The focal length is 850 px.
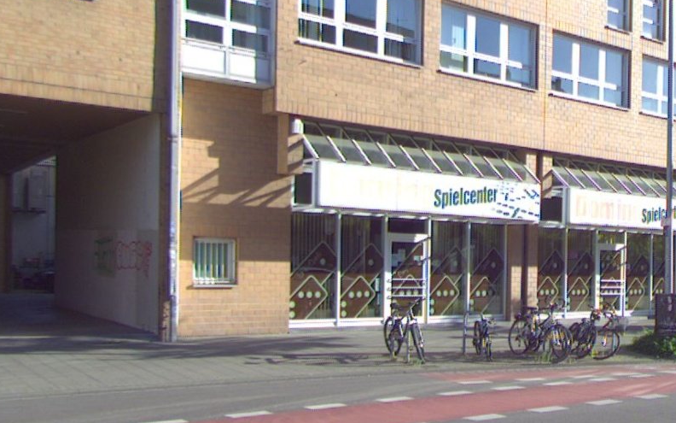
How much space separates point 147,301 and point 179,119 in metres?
3.64

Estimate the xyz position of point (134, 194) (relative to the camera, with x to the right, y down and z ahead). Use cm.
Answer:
(-419, -31, 1901)

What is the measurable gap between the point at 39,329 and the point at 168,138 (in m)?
4.41

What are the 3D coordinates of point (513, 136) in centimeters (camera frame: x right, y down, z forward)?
(466, -193, 2224)

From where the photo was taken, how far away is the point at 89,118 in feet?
64.9

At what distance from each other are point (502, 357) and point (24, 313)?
1187 centimetres

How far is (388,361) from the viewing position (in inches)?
578

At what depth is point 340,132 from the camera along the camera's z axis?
20.6m

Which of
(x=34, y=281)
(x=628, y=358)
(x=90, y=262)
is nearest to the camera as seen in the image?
(x=628, y=358)

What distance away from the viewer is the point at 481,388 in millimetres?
11435

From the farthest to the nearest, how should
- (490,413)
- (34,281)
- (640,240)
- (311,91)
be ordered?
(34,281), (640,240), (311,91), (490,413)

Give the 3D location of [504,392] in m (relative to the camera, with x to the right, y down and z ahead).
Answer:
(2.20, 2.30, 10.95)

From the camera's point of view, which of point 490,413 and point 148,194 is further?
point 148,194

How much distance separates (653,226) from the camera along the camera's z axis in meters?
24.5

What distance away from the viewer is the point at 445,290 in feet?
72.3

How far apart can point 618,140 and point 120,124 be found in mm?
13676

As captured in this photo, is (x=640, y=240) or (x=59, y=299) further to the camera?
(x=640, y=240)

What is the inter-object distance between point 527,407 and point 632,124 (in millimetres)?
17171

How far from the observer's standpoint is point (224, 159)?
1890cm

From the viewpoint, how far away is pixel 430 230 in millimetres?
21822

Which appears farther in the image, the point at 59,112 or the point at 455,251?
the point at 455,251

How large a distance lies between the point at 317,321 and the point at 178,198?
433 cm

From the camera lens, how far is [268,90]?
19198 mm
